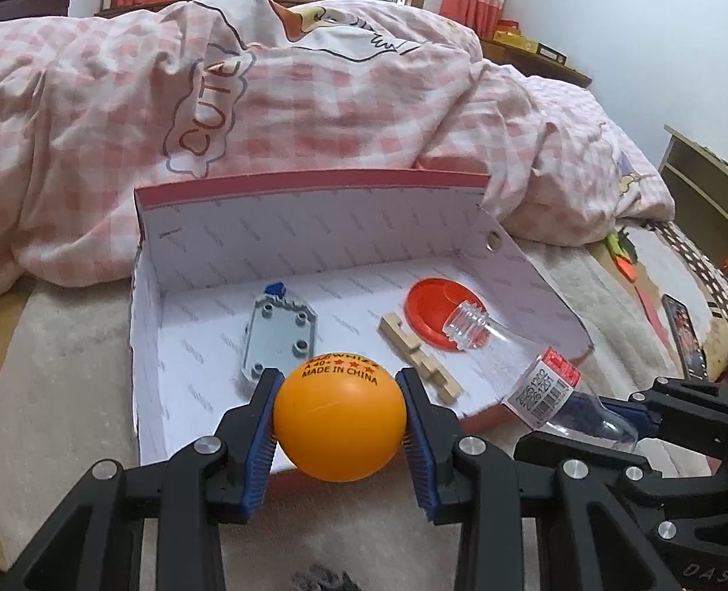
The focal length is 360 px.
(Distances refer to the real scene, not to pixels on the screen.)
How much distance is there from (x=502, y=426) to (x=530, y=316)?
9.7 cm

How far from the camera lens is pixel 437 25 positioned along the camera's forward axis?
532mm

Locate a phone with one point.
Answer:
(682, 325)

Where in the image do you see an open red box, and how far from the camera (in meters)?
(306, 185), 0.226 meters

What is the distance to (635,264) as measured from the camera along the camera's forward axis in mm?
460

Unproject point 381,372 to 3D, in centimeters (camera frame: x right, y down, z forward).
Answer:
(0.5, 2.2, 9.9)

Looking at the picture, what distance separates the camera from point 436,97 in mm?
295

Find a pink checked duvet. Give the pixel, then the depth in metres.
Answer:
(155, 99), 0.218 metres

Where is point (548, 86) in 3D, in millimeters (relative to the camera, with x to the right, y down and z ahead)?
(478, -519, 703)

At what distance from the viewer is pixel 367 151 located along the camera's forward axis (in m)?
0.285

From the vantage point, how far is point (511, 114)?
34.2 cm

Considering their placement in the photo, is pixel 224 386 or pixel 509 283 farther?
pixel 509 283

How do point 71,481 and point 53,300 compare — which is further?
point 53,300

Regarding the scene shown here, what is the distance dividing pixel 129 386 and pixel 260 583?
0.462 ft

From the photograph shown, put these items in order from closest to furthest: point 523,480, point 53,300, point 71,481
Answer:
point 523,480
point 71,481
point 53,300

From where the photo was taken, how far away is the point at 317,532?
155 mm

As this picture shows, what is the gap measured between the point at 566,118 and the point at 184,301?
21.76 inches

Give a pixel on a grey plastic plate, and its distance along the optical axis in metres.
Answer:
(279, 340), 0.222 metres

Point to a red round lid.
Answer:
(438, 316)

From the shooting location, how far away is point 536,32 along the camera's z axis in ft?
6.319

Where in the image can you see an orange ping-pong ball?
(339, 421)

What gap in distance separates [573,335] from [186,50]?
37.8cm

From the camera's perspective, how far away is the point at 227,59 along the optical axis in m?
0.248
